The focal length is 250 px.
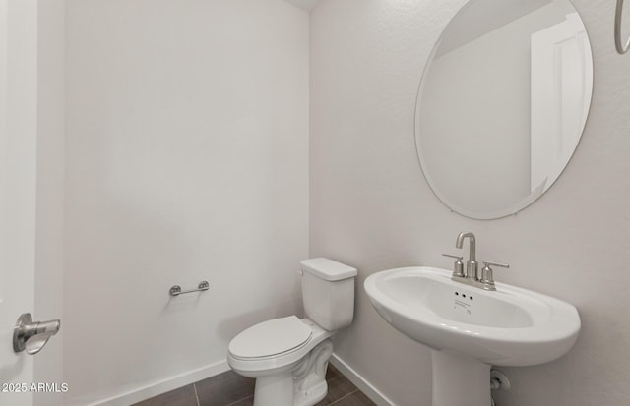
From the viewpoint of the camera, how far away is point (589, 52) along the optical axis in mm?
749

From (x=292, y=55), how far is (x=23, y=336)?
6.72 feet

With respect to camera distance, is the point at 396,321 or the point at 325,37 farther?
the point at 325,37

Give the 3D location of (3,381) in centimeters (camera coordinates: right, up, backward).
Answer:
(-51, -29, -41)

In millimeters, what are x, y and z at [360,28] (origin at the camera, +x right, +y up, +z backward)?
(275, 1054, -1516)

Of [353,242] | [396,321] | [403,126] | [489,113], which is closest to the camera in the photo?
[396,321]

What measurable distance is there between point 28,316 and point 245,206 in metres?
1.28

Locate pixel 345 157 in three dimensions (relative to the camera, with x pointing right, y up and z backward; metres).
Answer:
(0.20, 0.29, -1.64)

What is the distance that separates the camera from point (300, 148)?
197cm

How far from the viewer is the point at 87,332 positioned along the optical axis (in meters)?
1.30

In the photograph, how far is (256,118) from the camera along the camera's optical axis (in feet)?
5.79

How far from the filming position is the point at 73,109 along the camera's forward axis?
1.26 metres

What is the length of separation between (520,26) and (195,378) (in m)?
2.37

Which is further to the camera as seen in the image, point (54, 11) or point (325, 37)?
point (325, 37)

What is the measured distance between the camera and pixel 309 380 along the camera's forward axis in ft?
4.81

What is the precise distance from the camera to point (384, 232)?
4.53 feet

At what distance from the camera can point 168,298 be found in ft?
4.93

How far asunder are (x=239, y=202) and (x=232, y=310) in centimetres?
73

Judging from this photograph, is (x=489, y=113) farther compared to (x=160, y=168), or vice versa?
(x=160, y=168)

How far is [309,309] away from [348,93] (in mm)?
1396

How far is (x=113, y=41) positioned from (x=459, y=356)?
82.3 inches

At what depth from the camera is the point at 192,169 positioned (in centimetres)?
156

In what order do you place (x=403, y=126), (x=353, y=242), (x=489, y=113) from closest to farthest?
(x=489, y=113) → (x=403, y=126) → (x=353, y=242)
